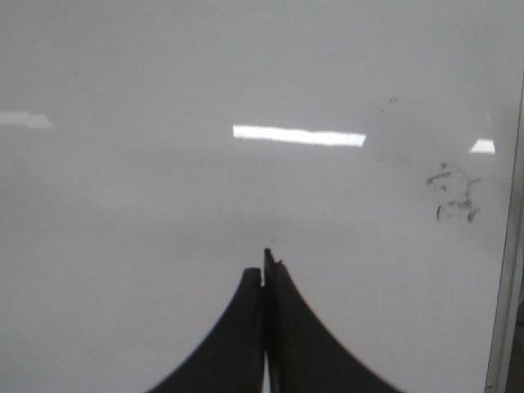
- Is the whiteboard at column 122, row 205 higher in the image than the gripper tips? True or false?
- True
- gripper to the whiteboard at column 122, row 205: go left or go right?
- Left
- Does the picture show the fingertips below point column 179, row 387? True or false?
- False
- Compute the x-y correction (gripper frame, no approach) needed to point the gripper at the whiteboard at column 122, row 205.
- Left 139 millimeters / down 85 millimeters
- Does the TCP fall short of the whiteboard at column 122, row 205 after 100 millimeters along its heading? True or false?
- True
